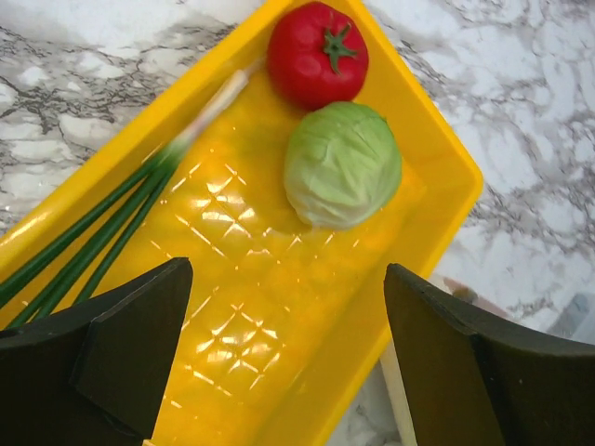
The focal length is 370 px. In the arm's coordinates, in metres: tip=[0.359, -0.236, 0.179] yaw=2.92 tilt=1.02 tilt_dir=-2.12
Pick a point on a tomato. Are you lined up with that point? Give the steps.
Tomato: at (317, 58)
Where the gripper would land, going straight down: (199, 261)
Gap right in the image ≈ 0.068 m
Gap up in the image ≈ 0.150 m
Image right, in the arm's axes = (cos(yaw), sin(yaw)) = (cos(2.92), sin(2.92)) = (-0.976, 0.220)
Image up, in the arm's axes = (-sin(yaw), cos(yaw)) = (-0.220, -0.976)
Move = gap right × image right + gap up × image up = 0.068 × (-0.976, 0.220) + 0.150 × (-0.220, -0.976) = (-0.099, -0.131) m
New position = tip + move = (0.359, -0.236) + (-0.099, -0.131) = (0.260, -0.367) m
Distance to move = √((-0.099)² + (-0.131)²) = 0.164 m
Lined up (within 0.02 m)? 0.164 ≥ 0.02, so no
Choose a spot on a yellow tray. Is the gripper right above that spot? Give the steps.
Yellow tray: at (285, 334)
Where the gripper would land, going straight down: (199, 261)
Gap right in the image ≈ 0.076 m
Gap up in the image ≈ -0.064 m
Image right, in the arm's axes = (cos(yaw), sin(yaw)) = (cos(2.92), sin(2.92)) = (-0.976, 0.220)
Image up, in the arm's axes = (-sin(yaw), cos(yaw)) = (-0.220, -0.976)
Move = gap right × image right + gap up × image up = 0.076 × (-0.976, 0.220) + (-0.064) × (-0.220, -0.976) = (-0.060, 0.079) m
New position = tip + move = (0.359, -0.236) + (-0.060, 0.079) = (0.299, -0.157) m
Distance to move = √((-0.060)² + 0.079²) = 0.099 m
Lined up (within 0.02 m)? 0.099 ≥ 0.02, so no
